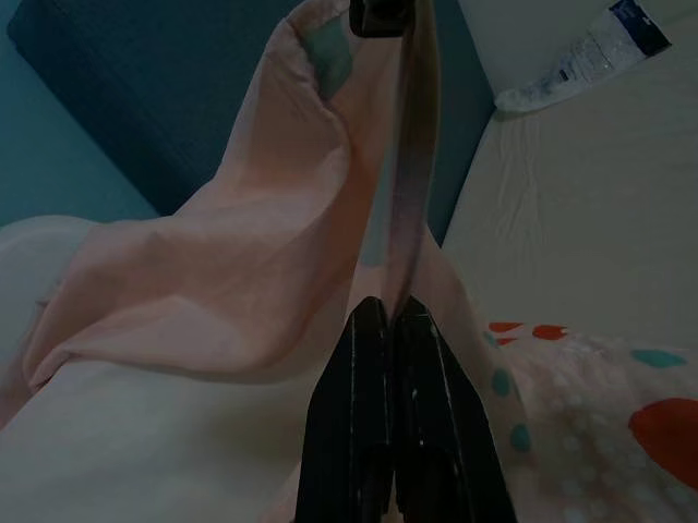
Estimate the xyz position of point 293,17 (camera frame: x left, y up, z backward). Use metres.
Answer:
(0.019, 0.078, -0.142)

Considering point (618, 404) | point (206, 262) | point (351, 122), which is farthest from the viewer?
point (618, 404)

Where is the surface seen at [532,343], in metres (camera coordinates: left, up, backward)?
(-0.124, -0.059, -0.306)

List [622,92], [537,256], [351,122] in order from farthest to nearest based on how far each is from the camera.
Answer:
[622,92], [537,256], [351,122]

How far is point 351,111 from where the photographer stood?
14.8cm

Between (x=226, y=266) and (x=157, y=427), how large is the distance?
76 millimetres

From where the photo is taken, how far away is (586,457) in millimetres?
234

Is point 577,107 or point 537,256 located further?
point 577,107

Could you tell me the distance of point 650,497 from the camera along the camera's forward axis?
0.691 feet

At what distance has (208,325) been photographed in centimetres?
19.4

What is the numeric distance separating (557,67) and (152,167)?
98.4 cm

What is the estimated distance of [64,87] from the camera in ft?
1.401

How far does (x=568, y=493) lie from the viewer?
224mm

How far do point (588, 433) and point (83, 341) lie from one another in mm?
269

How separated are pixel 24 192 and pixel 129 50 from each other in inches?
6.63

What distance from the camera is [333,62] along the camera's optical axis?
0.488 ft

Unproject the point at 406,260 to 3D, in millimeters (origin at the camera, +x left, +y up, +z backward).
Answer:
(-11, 0, -94)

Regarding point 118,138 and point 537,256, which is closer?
point 118,138

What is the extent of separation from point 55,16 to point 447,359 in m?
0.466

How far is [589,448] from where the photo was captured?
0.237m

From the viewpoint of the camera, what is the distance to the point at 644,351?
0.281 meters

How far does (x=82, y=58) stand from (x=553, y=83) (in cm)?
100.6

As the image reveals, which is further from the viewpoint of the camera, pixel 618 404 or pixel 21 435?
pixel 618 404
